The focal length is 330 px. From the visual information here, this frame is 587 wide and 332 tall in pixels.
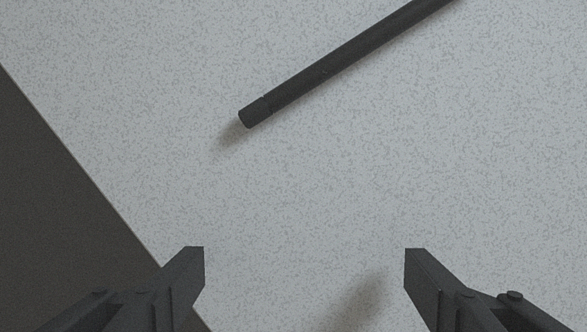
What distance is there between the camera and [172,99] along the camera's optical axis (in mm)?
164

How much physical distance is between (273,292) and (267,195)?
0.052 metres

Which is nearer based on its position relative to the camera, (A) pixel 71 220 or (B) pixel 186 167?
(B) pixel 186 167

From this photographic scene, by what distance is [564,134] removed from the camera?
161 mm

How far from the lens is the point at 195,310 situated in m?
0.176

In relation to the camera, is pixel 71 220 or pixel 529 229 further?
pixel 71 220

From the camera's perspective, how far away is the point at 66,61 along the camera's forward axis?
164 millimetres

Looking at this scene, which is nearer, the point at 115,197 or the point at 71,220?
the point at 115,197

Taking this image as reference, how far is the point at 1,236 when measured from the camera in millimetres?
969

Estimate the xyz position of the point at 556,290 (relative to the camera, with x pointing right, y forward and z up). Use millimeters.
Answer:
(134, 169, -63)

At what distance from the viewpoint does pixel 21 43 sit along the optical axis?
16.3 cm

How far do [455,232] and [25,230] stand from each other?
118.5 centimetres

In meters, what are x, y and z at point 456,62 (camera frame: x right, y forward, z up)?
(0.078, 0.159, 0.050)

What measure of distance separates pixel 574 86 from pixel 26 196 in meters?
1.211

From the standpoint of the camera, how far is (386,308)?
0.566 ft

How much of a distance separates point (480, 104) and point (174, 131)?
0.151 m

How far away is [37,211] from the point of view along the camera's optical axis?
95.8 cm
